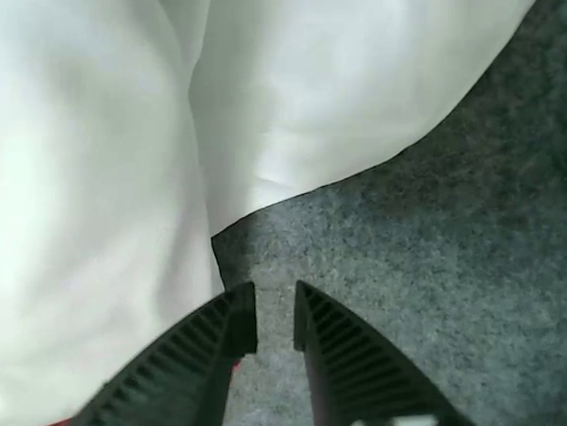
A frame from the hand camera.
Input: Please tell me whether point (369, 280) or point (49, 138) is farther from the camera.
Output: Point (369, 280)
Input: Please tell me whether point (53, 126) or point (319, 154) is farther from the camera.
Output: Point (319, 154)
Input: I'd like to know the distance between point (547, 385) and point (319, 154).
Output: Roughly 11.3 cm
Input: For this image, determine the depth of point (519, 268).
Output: Roughly 15.5 cm
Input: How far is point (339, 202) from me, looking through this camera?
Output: Roughly 16.5 cm
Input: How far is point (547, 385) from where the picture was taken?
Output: Roughly 15.8 cm
